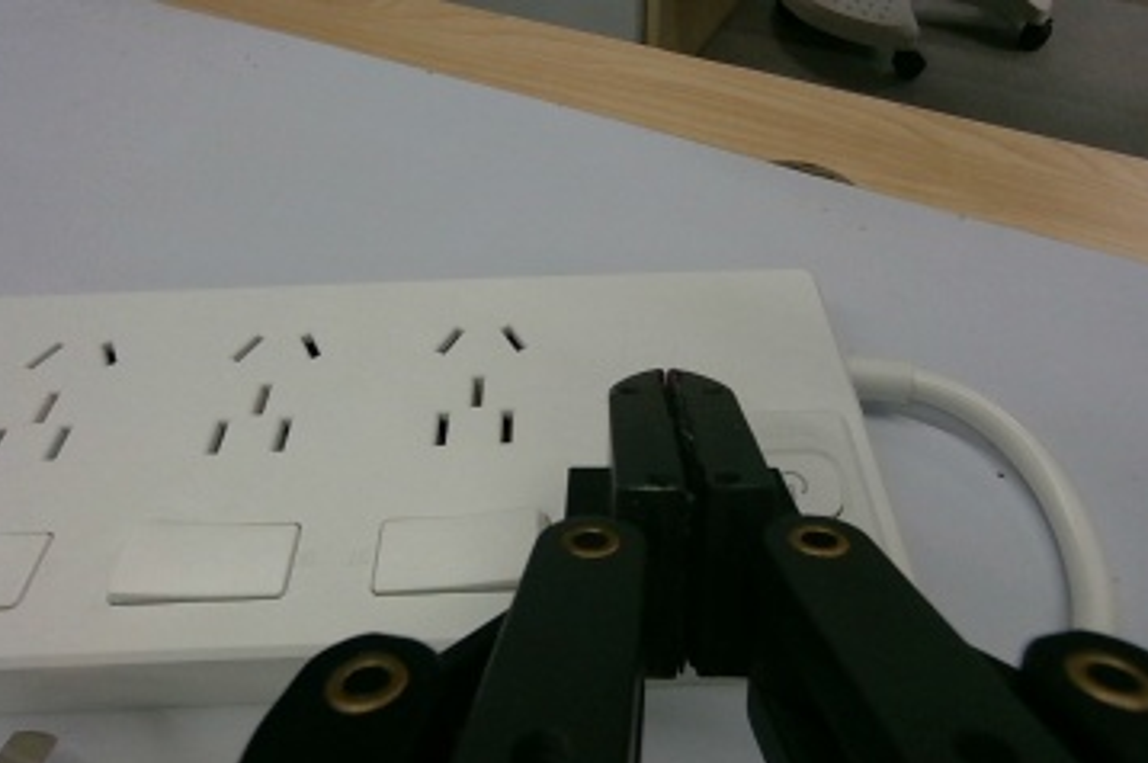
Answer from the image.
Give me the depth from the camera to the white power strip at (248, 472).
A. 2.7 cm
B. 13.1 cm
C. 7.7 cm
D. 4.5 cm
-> B
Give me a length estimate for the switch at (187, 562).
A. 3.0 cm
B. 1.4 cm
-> A
